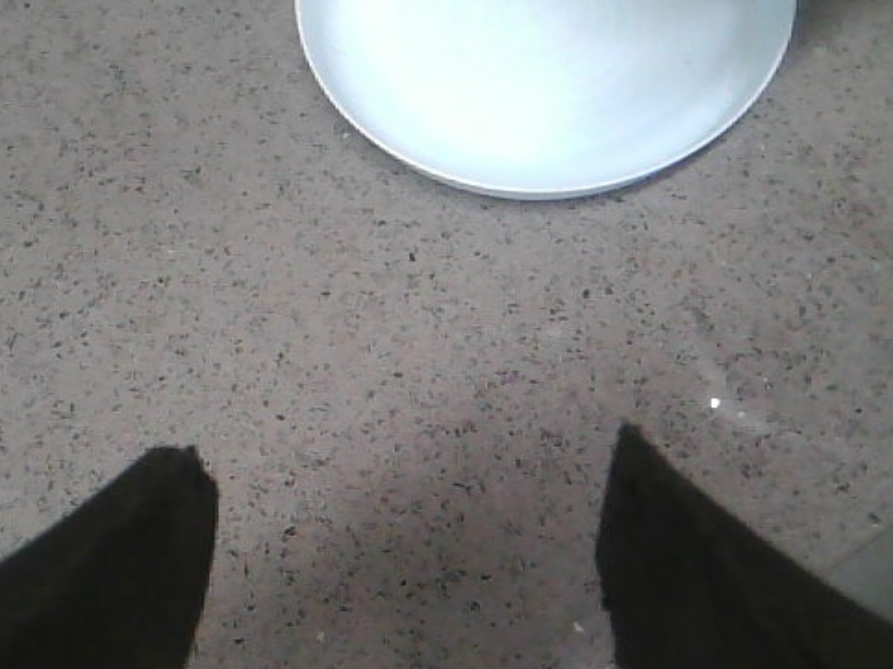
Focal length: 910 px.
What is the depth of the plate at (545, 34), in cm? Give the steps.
Actual size ≈ 17.3 cm
Edges: (304, 51), (784, 51)
Size in pixels = 784 − 304 = 480 px
Depth = focal length × actual size / size in pixels = 910 × 17.3 / 480 = 32.8 cm
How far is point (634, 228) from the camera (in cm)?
31.9
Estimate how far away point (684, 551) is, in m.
0.095
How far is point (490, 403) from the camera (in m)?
0.298
